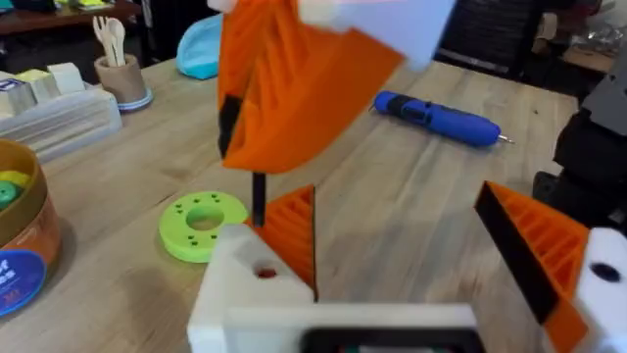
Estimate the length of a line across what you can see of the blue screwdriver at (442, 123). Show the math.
True size ≈ 4.1 cm
Endpoints: (439, 133), (448, 108)
Size in the image = √((448 - 439)² + (133 - 108)²) = 27 px
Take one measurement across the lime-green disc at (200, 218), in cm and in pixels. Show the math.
True size ≈ 8.6 cm
Endpoints: (170, 254), (223, 193)
Size in the image = √((223 - 170)² + (254 - 193)²) = 81 px
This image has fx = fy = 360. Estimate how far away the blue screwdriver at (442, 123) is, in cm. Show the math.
Depth = focal length · true size / size in the image = 360 · 4.1 / 27 = 54.7 cm
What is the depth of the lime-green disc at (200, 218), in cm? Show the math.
Depth = focal length · true size / size in the image = 360 · 8.6 / 81 = 38.2 cm
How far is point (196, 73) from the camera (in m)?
0.66
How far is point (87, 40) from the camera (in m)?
2.94
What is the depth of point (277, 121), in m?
0.09
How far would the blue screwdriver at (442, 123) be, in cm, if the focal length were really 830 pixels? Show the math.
Depth = focal length · true size / size in the image = 830 · 4.1 / 27 = 126.0 cm
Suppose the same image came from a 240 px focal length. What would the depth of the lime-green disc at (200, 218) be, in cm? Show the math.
Depth = focal length · true size / size in the image = 240 · 8.6 / 81 = 25.5 cm
